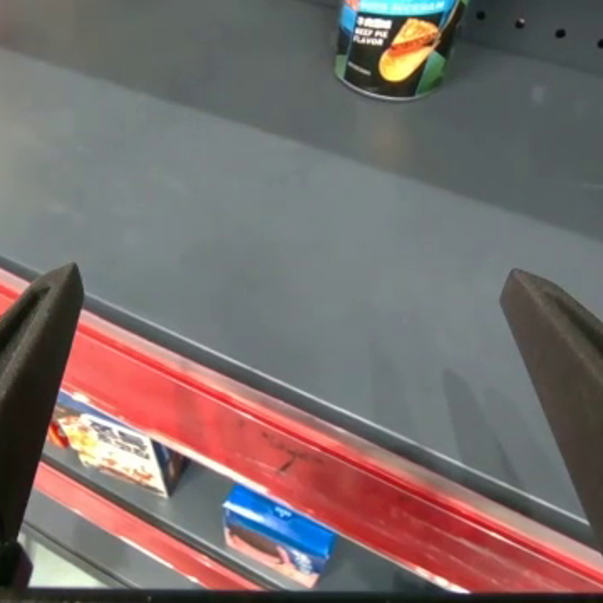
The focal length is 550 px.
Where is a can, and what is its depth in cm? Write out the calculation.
Pixel: (396, 32)
Opposite edges: (337, 50), (449, 50)
Apparent span = 449 − 337 = 112 px
True span ≈ 6.7 cm
Depth = focal length × true span / apparent span = 550 × 6.7 / 112 = 32.9 cm
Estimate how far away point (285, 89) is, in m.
0.35
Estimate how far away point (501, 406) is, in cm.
22.7
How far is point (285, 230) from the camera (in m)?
0.28
